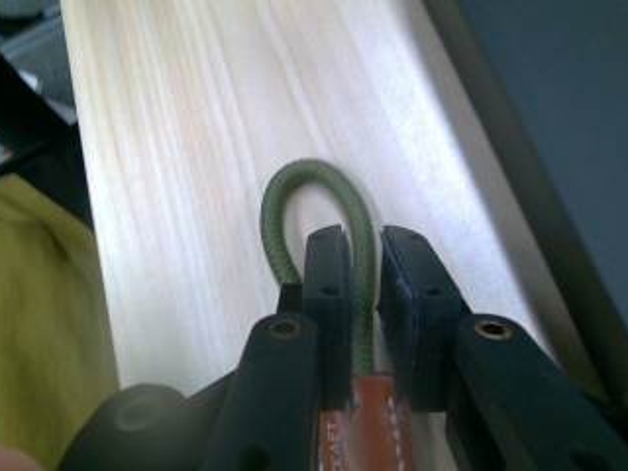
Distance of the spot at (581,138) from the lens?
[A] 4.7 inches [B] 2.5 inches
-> [A] 4.7 inches
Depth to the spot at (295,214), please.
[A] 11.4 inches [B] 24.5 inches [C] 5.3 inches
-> [C] 5.3 inches
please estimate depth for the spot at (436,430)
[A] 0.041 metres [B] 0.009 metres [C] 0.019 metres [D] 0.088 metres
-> [D] 0.088 metres
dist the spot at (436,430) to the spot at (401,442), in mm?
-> 9 millimetres
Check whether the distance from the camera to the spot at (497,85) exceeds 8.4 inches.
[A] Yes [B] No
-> [B] No
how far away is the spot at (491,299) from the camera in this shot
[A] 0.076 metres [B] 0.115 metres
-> [B] 0.115 metres
